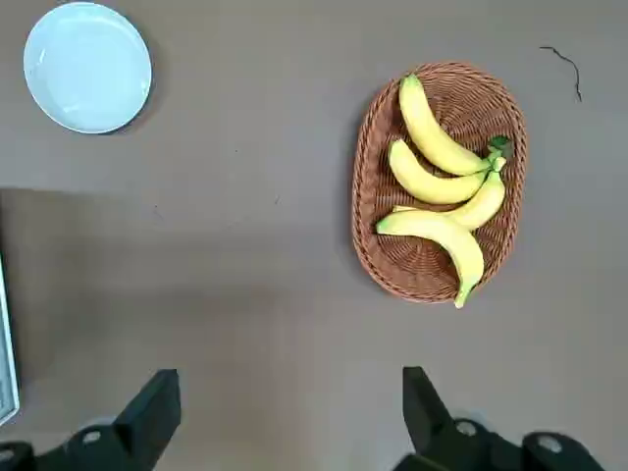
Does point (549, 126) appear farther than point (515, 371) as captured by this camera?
No

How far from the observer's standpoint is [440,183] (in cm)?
54.2

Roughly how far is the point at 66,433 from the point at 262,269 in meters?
0.440

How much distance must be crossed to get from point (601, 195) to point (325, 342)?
502 millimetres

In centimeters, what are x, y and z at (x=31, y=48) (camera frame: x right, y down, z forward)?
(-41.1, -27.4, 54.8)

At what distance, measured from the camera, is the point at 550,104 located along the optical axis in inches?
22.87

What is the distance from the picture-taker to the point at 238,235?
1.956 feet

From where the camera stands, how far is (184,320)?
613mm

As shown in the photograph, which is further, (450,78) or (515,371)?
(515,371)

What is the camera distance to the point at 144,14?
1.819 feet

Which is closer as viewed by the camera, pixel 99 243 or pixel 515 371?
pixel 99 243

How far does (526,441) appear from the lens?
0.331ft

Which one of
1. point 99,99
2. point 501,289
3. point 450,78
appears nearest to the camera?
point 450,78

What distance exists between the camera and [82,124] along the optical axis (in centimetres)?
56.4

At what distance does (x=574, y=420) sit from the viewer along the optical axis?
0.649 metres

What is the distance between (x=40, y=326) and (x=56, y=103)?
1.160ft

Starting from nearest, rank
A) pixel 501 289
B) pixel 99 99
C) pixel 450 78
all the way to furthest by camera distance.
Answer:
pixel 450 78 < pixel 99 99 < pixel 501 289

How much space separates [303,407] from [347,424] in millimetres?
81

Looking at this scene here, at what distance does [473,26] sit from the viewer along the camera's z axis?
564 mm

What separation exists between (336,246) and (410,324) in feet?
0.585

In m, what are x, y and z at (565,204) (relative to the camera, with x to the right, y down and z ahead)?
(0.399, -0.052, 0.601)

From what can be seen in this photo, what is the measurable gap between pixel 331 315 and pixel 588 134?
1.618 feet

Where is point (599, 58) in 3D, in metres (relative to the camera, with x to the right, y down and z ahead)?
(0.431, -0.272, 0.574)
